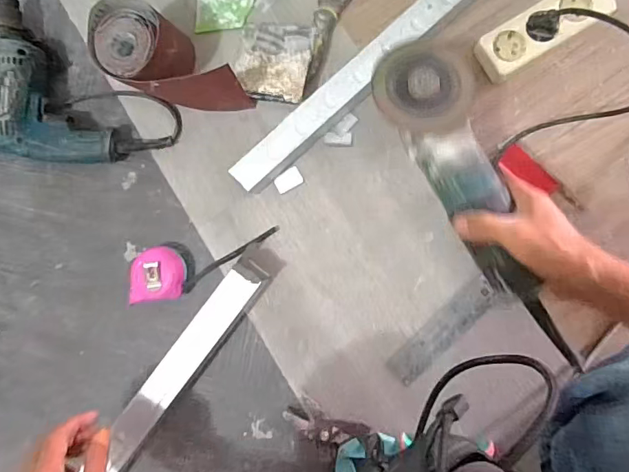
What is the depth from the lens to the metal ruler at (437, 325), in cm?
57.4
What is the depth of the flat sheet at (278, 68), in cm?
61.4
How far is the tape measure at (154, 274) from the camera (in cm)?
60.2
